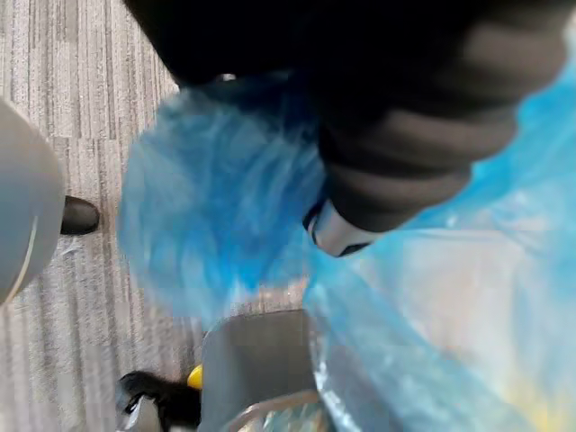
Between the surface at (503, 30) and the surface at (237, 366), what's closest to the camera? The surface at (503, 30)
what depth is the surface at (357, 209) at Around 0.078 m
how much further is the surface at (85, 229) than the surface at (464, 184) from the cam Around 0.437 m
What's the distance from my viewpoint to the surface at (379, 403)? Around 0.145 m
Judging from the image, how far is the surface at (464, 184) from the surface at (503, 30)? Around 0.036 m
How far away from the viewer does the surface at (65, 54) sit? Around 0.507 m
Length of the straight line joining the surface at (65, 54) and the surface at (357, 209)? Around 0.702 m
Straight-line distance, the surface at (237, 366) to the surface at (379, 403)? Around 0.079 m
